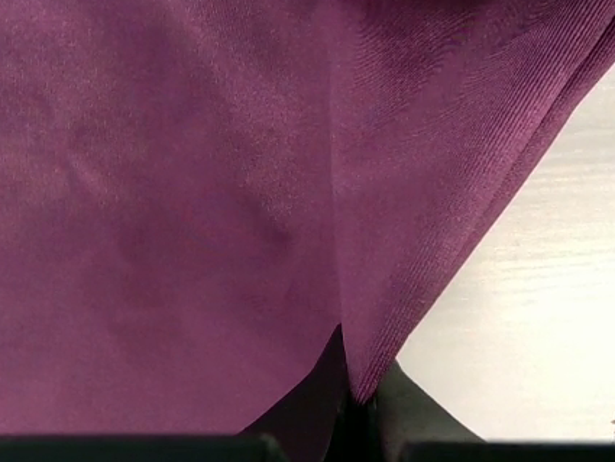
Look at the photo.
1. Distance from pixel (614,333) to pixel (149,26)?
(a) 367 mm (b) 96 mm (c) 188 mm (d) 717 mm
(c)
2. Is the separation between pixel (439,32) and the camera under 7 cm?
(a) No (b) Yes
(a)
